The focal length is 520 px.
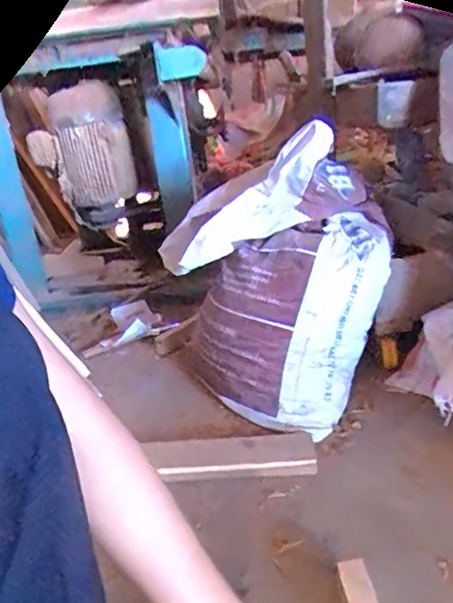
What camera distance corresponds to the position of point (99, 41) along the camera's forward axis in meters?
1.155

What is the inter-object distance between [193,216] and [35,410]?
2.572 ft

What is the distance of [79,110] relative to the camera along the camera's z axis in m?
1.341

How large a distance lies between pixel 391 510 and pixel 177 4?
1042mm

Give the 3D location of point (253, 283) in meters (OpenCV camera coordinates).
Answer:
(0.046, -0.030, 0.869)

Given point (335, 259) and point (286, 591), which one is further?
point (335, 259)

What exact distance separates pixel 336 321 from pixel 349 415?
0.165 meters

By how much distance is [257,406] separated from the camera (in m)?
0.879

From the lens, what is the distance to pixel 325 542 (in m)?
0.658

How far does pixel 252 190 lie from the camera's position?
0.938 m

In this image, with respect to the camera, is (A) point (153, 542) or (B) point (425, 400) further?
(B) point (425, 400)

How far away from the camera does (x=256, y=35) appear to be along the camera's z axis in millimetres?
1521

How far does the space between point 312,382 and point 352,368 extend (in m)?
0.079

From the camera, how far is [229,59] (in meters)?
1.615

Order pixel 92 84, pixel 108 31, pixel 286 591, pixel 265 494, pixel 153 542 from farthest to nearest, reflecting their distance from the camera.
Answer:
pixel 92 84, pixel 108 31, pixel 265 494, pixel 286 591, pixel 153 542

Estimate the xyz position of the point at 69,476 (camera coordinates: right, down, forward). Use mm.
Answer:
(-90, 100, 298)

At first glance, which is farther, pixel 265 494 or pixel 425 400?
pixel 425 400

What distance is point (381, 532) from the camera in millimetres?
672

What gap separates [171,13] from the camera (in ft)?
3.582

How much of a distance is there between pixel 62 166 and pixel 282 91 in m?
1.574

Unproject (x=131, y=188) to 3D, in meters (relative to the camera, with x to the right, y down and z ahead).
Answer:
(-0.287, -0.343, 1.566)

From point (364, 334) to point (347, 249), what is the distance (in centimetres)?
15.6

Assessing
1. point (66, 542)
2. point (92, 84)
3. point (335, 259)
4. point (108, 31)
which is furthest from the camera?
point (92, 84)
